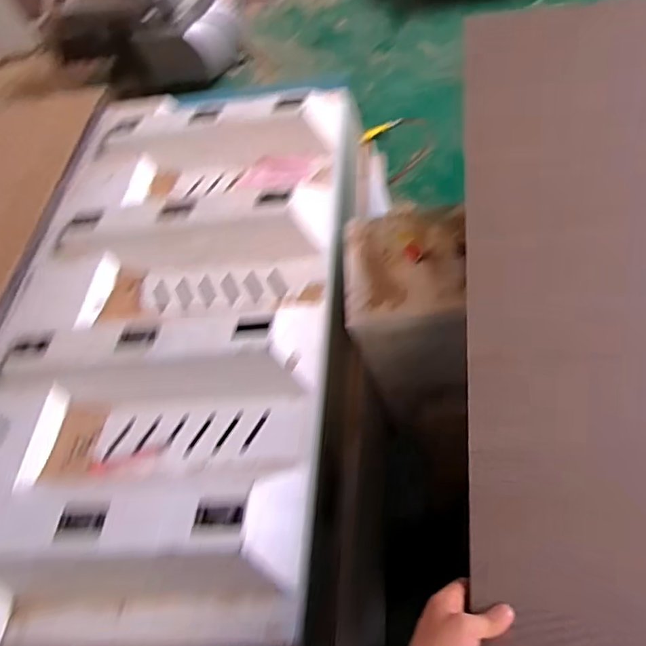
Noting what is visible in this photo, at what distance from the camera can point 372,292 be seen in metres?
0.989

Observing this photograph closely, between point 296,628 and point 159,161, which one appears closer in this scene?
point 296,628

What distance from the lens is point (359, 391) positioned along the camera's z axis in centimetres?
114.5

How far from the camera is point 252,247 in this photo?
1073mm

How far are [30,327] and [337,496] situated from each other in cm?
66.7

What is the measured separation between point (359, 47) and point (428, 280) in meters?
1.999

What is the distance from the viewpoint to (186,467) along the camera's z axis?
0.935 meters

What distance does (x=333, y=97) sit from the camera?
122.5cm

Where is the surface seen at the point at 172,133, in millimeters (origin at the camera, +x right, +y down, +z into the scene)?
(-332, -445, 1239)

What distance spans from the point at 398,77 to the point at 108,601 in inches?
88.12

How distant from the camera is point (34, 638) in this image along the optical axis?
2.929 ft

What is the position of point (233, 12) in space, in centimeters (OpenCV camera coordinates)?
(-40.7, -150.0, 249.0)

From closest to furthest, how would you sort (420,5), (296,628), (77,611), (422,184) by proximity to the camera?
(296,628) < (77,611) < (422,184) < (420,5)

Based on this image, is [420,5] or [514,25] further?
[420,5]

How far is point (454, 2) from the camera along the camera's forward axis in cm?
241.7

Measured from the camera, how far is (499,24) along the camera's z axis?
91.9 cm

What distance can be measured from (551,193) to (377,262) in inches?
15.28

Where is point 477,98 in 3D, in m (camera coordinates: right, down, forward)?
(0.311, -0.453, 0.977)

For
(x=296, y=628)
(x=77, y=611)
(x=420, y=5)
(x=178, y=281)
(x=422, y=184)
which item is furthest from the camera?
(x=420, y=5)

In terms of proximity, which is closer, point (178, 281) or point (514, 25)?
point (514, 25)

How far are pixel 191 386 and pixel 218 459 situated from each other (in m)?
0.135

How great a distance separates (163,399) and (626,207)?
3.065 ft

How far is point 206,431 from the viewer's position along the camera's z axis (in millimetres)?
947
